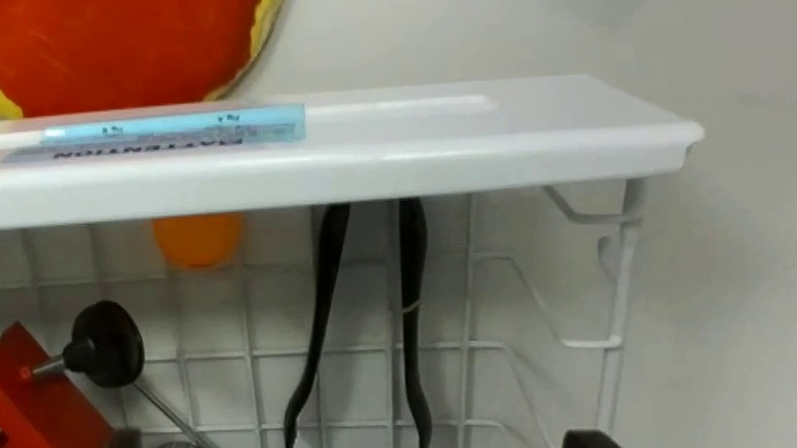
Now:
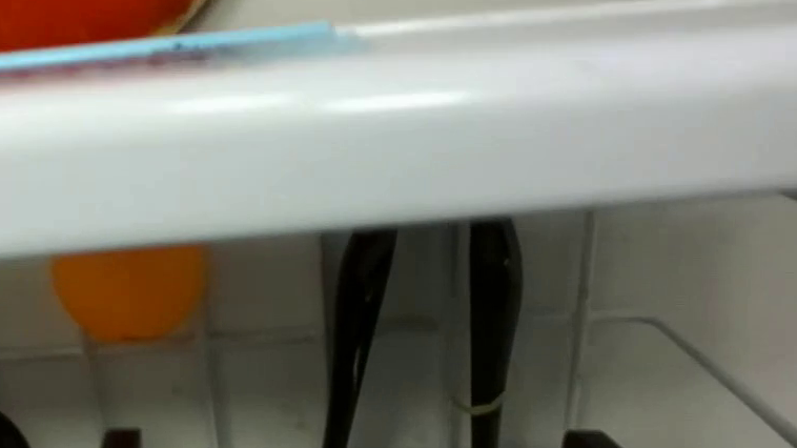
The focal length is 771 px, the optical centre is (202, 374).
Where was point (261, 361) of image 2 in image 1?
[274, 283]
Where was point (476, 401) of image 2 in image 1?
[404, 307]
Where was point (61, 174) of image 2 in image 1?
[191, 188]
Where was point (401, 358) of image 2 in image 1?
[360, 282]
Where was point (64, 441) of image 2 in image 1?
[154, 334]
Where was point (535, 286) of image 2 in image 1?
[440, 237]
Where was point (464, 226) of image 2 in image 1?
[396, 201]
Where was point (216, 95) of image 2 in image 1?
[244, 162]
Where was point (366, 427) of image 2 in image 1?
[340, 326]
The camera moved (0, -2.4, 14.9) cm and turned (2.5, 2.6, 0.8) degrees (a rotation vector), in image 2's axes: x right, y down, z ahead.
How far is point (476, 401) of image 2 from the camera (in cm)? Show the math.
Match in image 1: (404, 307)
Lens distortion: small
Corrected for the turn = (404, 307) rotated by (-2.5, -2.6, -0.8) degrees = (366, 339)
Parallax in x = 366 - 476 = -110 px
Pixels from centre = 366 - 202 = 164 px
Depth = (focal length * move right - pixels from centre * move ahead) / parallax = (771 * 0 - 164 * 14.9) / (-110) = (0 - 2443.6) / (-110) = -2443.6 / (-110) = 22.2 cm
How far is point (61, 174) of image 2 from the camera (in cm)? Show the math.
Match in image 1: (191, 188)
Lens distortion: small
Corrected for the turn = (191, 188) rotated by (-2.5, -2.6, -0.8) degrees = (154, 223)
Parallax in x = 154 - 61 = 93 px
Pixels from centre = 154 - 202 = -48 px
Depth = (focal length * move right - pixels from centre * move ahead) / parallax = (771 * 0 - (-48) * 14.9) / 93 = (0 - (-715.2)) / 93 = 715.2 / 93 = 7.7 cm
